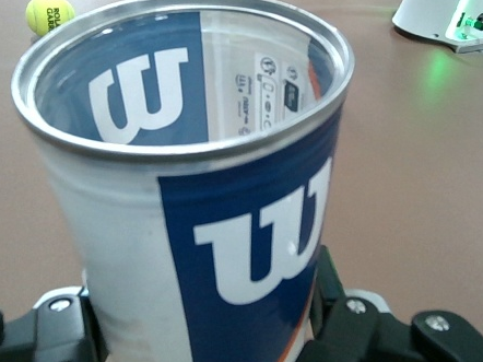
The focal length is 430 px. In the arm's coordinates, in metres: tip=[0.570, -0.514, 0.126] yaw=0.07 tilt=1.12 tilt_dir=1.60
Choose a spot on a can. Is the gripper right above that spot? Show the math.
Can: pixel (211, 213)
Where the gripper would land: below the picture
Gap right in the picture ≈ -0.002 m
Gap up in the picture ≈ -0.044 m, after correcting for the viewing angle (in raw pixels, the point is above the landing spot)
Picture right, in the arm's axes = (cos(yaw), sin(yaw)) = (cos(0.07), sin(0.07)) = (0.998, 0.070)
Picture up, in the arm's axes = (-sin(yaw), cos(yaw)) = (-0.070, 0.998)
Move = gap right * picture right + gap up * picture up = -0.002 * (0.998, 0.070) + (-0.044) * (-0.070, 0.998) = (0.001, -0.044) m
New position = tip + move = (0.570, -0.514) + (0.001, -0.044) = (0.571, -0.558) m
Length of the move = sqrt(0.001^2 + (-0.044)^2) = 0.044 m
Lined up (within 0.02 m)? 0.044 >= 0.02, so no
